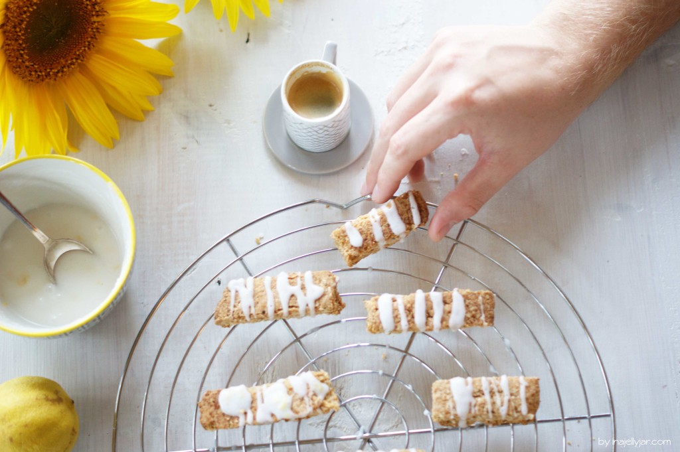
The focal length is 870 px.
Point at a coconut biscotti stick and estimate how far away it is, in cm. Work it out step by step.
Location: (269, 401)
Edges: (201, 413), (335, 391)
Size in the image = sqrt((335 - 201)^2 + (413 - 391)^2) = 136 px
Actual size ≈ 10.1 cm
Depth = focal length * actual size / size in the image = 870 * 10.1 / 136 = 64.6 cm
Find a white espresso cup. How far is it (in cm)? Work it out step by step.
Location: (316, 103)
Edges: (315, 151), (326, 43)
Size in the image = sqrt((326 - 315)^2 + (151 - 43)^2) = 109 px
Actual size ≈ 8.6 cm
Depth = focal length * actual size / size in the image = 870 * 8.6 / 109 = 68.6 cm
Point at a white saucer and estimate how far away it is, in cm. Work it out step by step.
Location: (319, 158)
Edges: (267, 142), (372, 133)
Size in the image = sqrt((372 - 267)^2 + (142 - 133)^2) = 105 px
Actual size ≈ 8.6 cm
Depth = focal length * actual size / size in the image = 870 * 8.6 / 105 = 71.3 cm
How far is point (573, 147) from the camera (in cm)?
72.3
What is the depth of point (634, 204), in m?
0.717
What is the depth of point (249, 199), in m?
0.717
